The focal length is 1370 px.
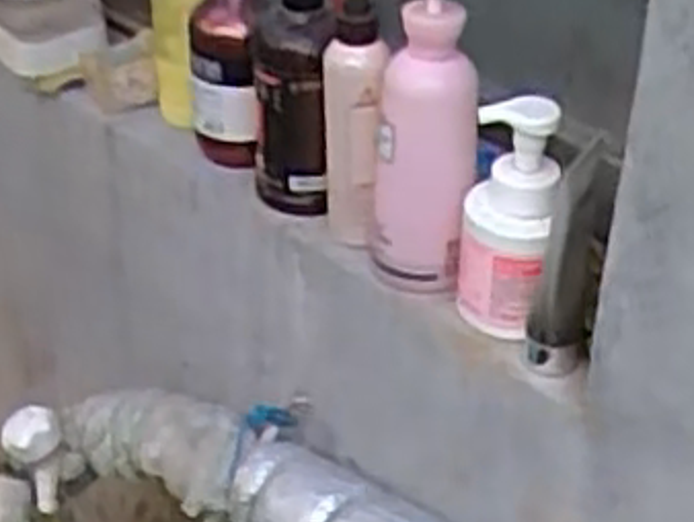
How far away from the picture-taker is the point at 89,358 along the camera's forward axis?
125.3 cm

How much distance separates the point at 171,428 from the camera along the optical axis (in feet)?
3.50

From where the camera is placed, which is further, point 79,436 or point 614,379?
point 79,436

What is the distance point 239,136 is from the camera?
1.03 meters

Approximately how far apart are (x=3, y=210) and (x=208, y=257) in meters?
0.29

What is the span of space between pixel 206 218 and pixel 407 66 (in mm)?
263

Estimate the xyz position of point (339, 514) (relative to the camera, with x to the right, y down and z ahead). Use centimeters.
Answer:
(-0.5, 17.9, 96.6)

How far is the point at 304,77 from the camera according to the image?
0.95m

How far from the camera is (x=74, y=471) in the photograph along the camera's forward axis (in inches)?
43.83

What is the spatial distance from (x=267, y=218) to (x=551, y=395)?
0.28m

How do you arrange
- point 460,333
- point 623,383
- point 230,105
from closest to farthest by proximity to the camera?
1. point 623,383
2. point 460,333
3. point 230,105

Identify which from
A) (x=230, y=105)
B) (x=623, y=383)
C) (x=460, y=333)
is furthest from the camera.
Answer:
(x=230, y=105)

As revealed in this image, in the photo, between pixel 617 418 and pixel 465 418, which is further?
pixel 465 418

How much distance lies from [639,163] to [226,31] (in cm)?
39.4

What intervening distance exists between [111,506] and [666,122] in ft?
2.96

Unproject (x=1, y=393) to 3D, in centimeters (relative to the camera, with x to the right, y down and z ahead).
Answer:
(-35.7, 13.8, 145.6)

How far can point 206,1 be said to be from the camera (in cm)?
100.9

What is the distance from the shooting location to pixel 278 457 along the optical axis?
1032 millimetres

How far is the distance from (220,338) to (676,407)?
44.4 cm

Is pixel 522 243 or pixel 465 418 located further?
pixel 465 418

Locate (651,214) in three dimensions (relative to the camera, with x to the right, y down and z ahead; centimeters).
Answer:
(16.2, -2.5, 72.0)

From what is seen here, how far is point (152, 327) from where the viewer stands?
45.85 inches

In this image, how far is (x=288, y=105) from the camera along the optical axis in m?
0.97
